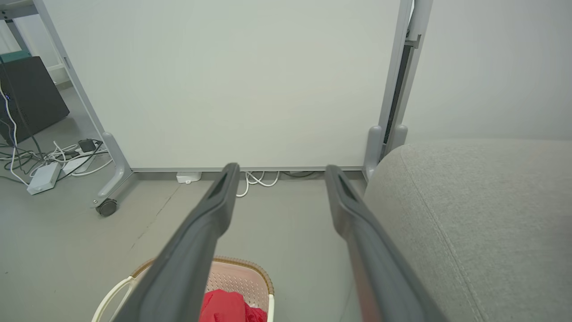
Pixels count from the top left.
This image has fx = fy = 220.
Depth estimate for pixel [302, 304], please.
about 0.512 m
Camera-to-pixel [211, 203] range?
about 0.082 m
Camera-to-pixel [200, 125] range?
about 0.754 m
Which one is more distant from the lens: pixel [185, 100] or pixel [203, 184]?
pixel [203, 184]
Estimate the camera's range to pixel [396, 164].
about 0.404 m
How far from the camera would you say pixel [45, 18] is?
about 0.579 m
